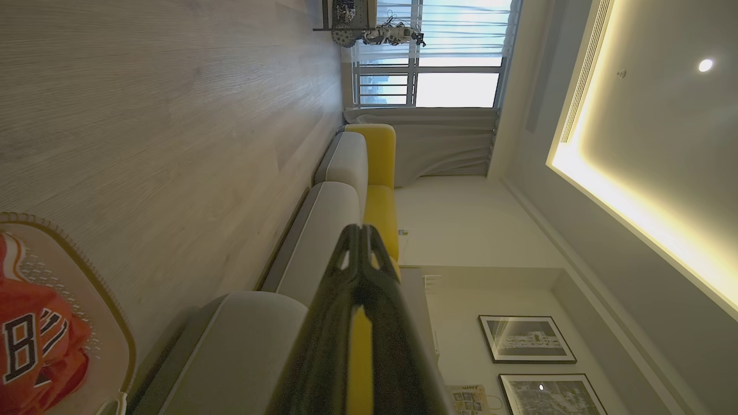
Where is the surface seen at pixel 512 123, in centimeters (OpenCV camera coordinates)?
(195.7, -100.4, 374.2)

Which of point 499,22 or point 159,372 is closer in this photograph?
point 159,372

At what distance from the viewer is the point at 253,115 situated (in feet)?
3.649

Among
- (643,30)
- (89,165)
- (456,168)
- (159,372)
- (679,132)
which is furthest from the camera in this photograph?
(456,168)

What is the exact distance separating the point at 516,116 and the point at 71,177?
4229 millimetres

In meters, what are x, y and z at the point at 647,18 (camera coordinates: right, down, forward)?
(2.393, -1.528, 2.223)

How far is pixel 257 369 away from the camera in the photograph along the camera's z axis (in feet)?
1.803

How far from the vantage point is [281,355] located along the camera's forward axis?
0.581 meters

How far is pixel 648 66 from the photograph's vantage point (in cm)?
223.1

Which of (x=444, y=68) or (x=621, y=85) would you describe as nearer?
(x=621, y=85)

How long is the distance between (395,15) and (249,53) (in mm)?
2875

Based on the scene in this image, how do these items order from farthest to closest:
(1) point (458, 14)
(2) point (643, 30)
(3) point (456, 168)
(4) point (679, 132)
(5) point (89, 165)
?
(3) point (456, 168) > (1) point (458, 14) > (2) point (643, 30) > (4) point (679, 132) > (5) point (89, 165)

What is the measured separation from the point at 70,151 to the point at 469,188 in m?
3.877

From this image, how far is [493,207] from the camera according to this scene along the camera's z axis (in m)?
3.387

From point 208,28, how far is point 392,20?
270.0 centimetres

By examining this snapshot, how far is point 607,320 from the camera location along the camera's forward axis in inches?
79.06

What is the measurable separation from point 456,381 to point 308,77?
2.321 meters

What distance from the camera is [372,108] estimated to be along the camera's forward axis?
3655mm

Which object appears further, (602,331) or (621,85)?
(621,85)

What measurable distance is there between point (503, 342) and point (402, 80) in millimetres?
3186

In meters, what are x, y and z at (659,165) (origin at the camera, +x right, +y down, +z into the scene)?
(2.333, -0.263, 2.123)

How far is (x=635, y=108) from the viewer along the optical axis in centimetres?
235.3

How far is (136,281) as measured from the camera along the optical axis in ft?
1.862
